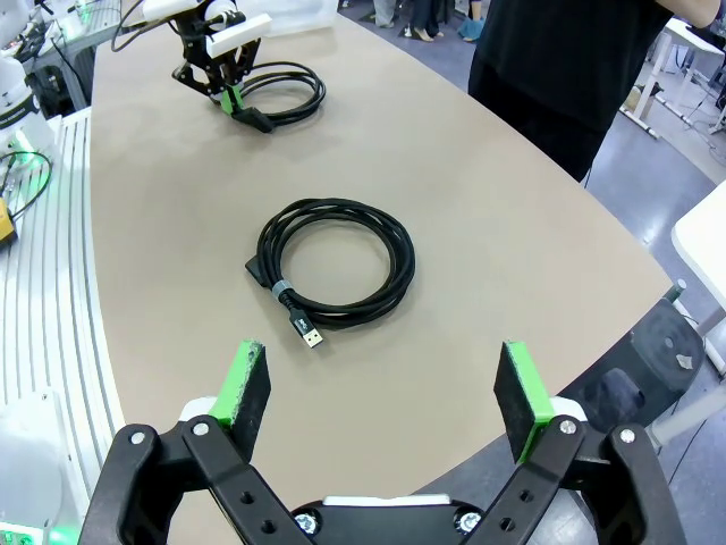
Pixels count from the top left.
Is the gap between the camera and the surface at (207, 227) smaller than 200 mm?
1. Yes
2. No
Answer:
2
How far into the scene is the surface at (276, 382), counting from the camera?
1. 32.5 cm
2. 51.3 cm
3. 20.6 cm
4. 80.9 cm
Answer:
1
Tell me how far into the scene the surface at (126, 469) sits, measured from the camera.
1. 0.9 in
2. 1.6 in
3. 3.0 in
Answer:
3
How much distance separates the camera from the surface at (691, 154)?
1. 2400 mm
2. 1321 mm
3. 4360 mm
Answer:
1
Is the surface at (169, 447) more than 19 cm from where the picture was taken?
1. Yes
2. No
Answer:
2
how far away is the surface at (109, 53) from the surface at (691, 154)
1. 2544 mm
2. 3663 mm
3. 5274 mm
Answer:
2
